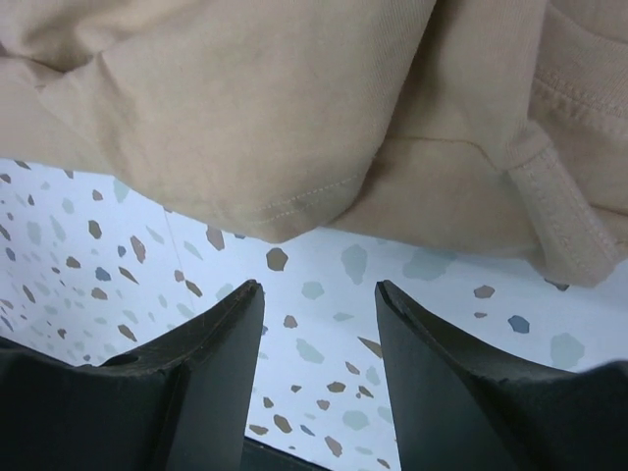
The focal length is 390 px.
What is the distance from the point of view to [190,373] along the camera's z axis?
0.069 metres

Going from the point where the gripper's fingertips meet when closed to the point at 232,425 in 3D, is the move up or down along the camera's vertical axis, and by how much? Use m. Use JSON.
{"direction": "down", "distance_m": 0.030}

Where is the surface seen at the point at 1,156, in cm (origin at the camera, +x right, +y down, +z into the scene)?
(-21.9, -5.8, 26.0)

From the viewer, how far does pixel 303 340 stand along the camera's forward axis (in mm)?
225

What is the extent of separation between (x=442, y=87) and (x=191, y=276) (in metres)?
0.184

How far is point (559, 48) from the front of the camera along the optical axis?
11.3 cm

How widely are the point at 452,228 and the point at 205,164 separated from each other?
9.9cm

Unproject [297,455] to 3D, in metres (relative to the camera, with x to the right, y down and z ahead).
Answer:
(-0.018, 0.163, 0.292)

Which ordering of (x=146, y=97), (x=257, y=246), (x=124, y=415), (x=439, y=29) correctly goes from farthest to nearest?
(x=257, y=246)
(x=146, y=97)
(x=439, y=29)
(x=124, y=415)

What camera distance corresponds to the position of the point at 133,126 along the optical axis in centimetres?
15.7

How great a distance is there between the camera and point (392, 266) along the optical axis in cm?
17.5

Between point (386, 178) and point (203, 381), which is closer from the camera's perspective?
point (203, 381)

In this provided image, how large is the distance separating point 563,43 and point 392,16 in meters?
0.056

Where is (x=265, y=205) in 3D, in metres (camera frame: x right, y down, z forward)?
(-0.022, -0.014, 0.149)

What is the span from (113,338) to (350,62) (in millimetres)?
320

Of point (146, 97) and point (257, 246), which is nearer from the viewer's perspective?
point (146, 97)

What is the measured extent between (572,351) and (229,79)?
0.169 metres

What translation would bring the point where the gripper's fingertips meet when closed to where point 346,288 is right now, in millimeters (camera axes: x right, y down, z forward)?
(14, 6, 43)

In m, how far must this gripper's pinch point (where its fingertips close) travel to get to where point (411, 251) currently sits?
0.046

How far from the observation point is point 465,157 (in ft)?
0.437

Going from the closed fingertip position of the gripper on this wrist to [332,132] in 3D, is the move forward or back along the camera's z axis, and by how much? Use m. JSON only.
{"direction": "back", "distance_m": 0.028}

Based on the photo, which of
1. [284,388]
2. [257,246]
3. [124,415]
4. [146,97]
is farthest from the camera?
[284,388]

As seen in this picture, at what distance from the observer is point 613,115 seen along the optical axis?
0.115m

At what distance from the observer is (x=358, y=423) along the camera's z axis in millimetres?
242

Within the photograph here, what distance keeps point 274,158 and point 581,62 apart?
0.323 ft

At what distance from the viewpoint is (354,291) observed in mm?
191
